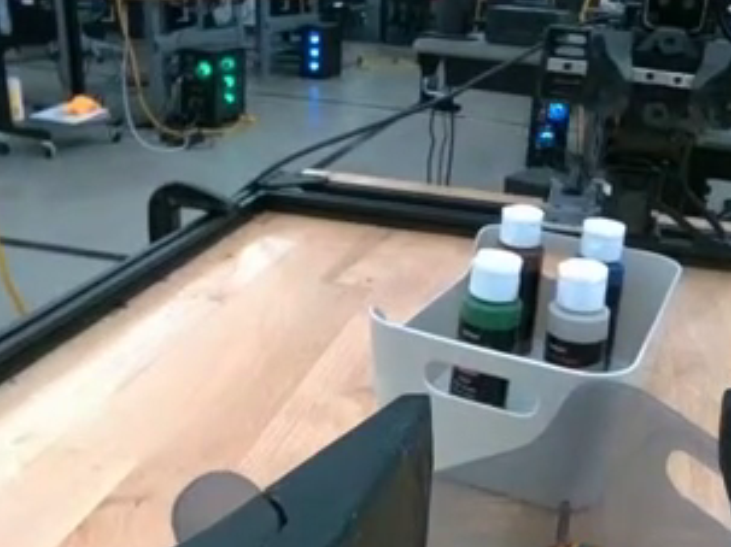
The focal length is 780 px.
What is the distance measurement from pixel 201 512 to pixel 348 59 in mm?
5216

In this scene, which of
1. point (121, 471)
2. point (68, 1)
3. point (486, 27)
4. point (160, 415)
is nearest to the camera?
point (121, 471)

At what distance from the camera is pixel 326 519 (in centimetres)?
7.0

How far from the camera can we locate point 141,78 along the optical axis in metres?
4.696

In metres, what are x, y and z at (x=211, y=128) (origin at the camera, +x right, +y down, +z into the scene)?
(-0.843, -0.817, 4.631)

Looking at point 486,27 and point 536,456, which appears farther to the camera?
point 486,27

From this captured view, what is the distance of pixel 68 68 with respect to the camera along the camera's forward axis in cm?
426.7

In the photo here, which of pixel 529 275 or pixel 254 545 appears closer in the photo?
pixel 254 545

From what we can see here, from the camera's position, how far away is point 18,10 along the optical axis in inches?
163.17

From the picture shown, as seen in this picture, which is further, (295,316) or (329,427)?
(295,316)

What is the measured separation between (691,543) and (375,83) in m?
5.053

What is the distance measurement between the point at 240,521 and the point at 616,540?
31.4cm

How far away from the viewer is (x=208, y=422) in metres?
0.453

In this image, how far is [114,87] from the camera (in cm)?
476.4

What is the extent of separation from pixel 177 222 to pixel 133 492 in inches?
16.02

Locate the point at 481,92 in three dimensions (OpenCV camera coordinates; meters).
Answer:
(0.184, -0.283, 1.215)

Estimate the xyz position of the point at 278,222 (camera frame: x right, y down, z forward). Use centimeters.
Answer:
(-7.9, -4.9, 78.0)

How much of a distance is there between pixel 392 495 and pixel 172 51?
4713 millimetres

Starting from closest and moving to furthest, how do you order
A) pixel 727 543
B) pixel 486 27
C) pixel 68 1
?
1. pixel 727 543
2. pixel 486 27
3. pixel 68 1

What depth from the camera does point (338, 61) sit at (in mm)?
5179

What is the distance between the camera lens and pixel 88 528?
370mm

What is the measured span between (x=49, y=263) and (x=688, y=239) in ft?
8.014

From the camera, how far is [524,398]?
0.351 metres
